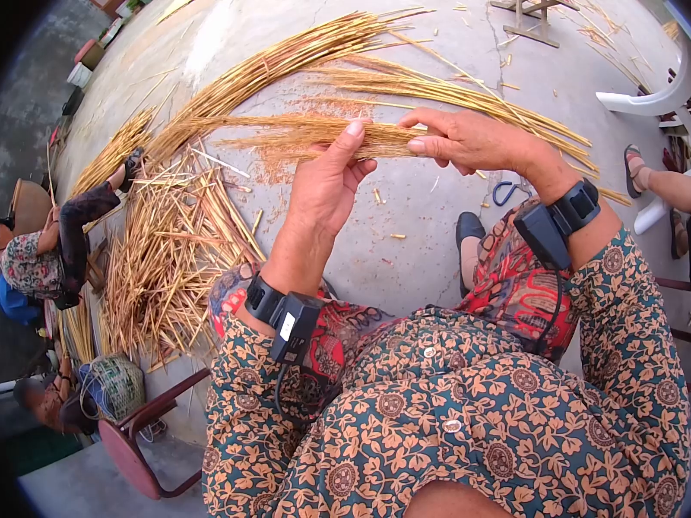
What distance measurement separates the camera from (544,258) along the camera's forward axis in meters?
0.207

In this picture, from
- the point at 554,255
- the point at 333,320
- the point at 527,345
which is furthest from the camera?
the point at 333,320

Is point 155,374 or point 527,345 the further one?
point 155,374

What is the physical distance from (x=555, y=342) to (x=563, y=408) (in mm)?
178

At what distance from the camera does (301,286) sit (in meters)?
0.263

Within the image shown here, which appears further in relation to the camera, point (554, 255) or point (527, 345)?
point (527, 345)

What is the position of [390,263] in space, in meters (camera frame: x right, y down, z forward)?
(0.120, 0.012, 0.701)

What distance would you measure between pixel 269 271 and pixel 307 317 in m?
0.066

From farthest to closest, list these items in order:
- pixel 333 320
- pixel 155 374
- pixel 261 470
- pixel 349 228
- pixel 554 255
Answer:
pixel 155 374 → pixel 349 228 → pixel 333 320 → pixel 554 255 → pixel 261 470

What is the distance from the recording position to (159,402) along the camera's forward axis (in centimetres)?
65.4

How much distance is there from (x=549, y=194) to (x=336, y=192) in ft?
0.677

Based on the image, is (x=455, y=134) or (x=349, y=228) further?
(x=349, y=228)

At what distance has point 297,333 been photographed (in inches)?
8.89

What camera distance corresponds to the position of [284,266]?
25.0 cm

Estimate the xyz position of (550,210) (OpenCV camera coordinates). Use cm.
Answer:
(19.3, -4.9, 19.4)

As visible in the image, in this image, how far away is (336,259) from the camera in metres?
0.732

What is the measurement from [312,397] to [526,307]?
31.9cm

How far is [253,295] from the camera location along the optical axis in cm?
25.2

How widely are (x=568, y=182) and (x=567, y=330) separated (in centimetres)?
20.9

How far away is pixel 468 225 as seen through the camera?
0.644 metres

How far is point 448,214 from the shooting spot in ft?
2.228

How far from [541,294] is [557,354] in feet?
0.380

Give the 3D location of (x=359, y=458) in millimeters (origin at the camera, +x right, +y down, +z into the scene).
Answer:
(8, 156, 165)
